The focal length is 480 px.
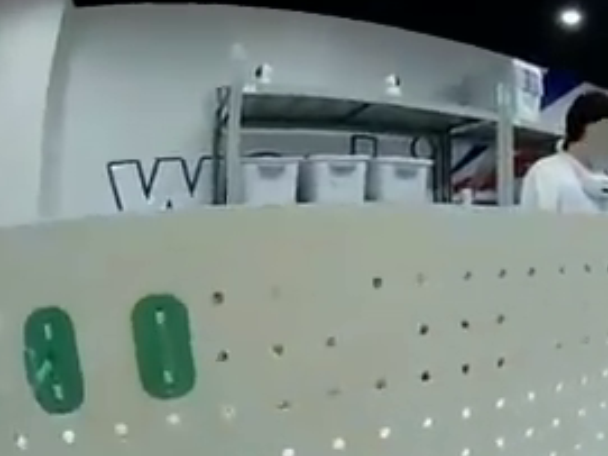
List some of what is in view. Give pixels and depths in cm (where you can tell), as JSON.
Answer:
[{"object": "person", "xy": [577, 169]}, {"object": "white perforated mounting plate", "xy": [395, 441], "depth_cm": 22.6}]

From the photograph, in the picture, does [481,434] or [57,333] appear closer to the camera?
[57,333]

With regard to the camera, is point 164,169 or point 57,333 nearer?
point 57,333

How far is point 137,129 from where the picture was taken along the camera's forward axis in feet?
8.20

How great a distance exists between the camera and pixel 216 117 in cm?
263.3

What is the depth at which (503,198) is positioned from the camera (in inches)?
97.15

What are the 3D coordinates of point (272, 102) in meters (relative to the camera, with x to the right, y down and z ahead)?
(-0.176, -0.604, 2.257)

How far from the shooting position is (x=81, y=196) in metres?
2.39

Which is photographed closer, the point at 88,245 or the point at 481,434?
the point at 88,245

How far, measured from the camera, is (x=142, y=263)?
0.20 meters

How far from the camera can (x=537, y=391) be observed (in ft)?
0.83

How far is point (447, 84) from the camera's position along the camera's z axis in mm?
3111

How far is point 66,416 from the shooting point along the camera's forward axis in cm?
18.1

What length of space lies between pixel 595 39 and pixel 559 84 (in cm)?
53.0

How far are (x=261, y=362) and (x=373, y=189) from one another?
215.7 cm

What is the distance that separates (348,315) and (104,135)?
2.56m

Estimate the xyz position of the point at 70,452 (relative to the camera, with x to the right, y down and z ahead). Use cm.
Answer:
(-11.3, 9.0, 18.0)

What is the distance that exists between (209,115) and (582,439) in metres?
2.59
